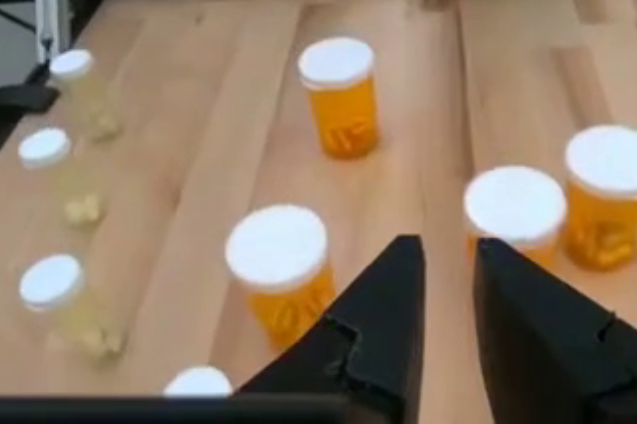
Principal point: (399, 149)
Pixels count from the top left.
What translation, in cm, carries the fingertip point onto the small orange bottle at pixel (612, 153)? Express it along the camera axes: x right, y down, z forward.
(9.1, -1.7, 19.6)
